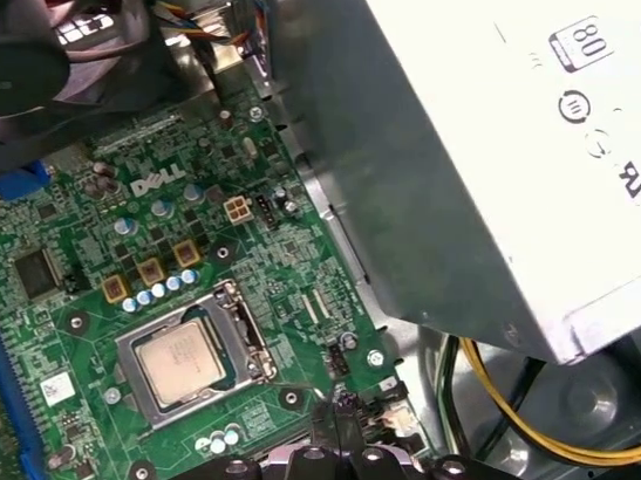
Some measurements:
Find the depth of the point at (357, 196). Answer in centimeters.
Roughly 17.3 cm from the viewpoint.
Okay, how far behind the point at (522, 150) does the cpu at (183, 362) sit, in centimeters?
Just about 12.2 cm.
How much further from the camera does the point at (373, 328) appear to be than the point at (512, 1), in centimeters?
13.3 cm farther.
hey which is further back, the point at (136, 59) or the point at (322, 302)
Looks like the point at (322, 302).
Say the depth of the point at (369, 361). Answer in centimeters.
It's about 21.9 cm away.
